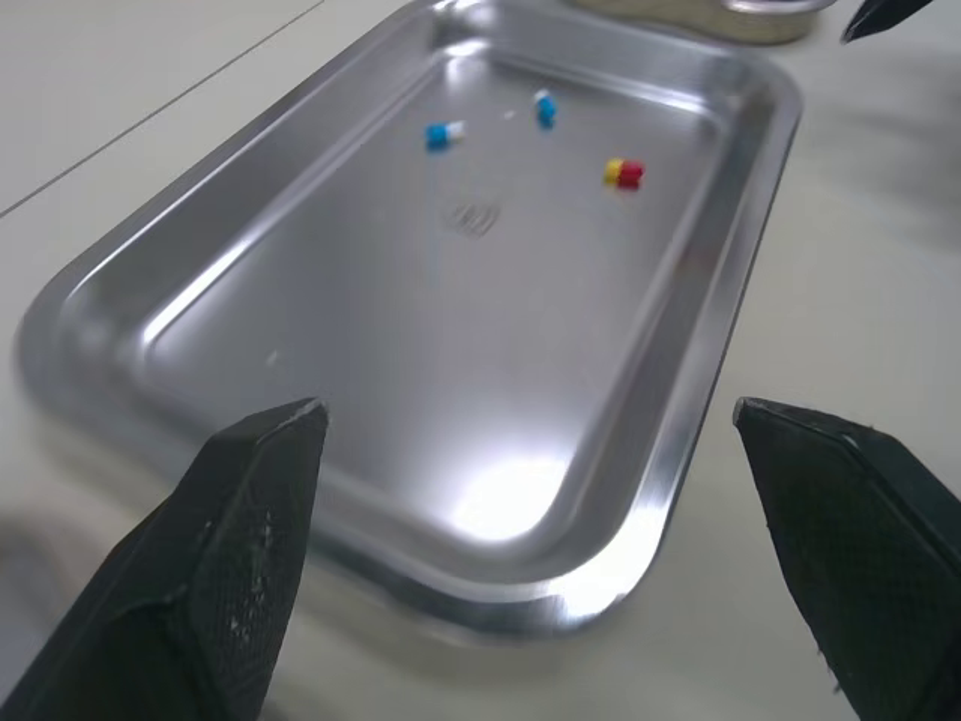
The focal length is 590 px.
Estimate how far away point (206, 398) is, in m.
0.189
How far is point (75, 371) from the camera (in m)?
0.166
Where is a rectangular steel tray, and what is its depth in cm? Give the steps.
Pixel: (505, 323)
Edges: (161, 192), (715, 377)
Span in the image = sqrt((715 - 161)^2 + (377 - 192)^2) = 584 px
Real span: about 20.2 cm
Distance = focal length * real span / span in the image = 590 * 20.2 / 584 = 20.4 cm
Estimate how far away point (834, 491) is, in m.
0.075
